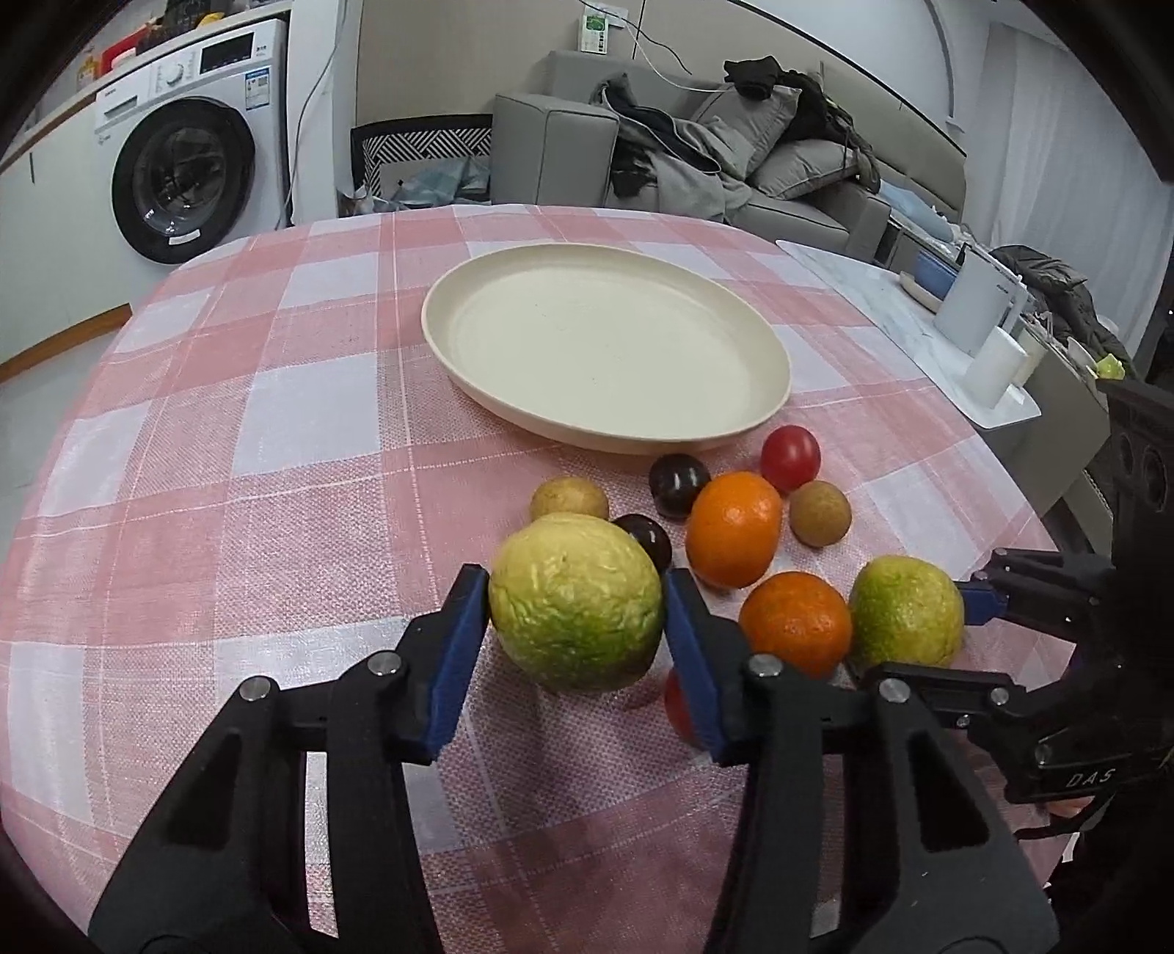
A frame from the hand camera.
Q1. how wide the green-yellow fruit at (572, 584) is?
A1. 1.7 in

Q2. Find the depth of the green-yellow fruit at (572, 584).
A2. About 4.0 in.

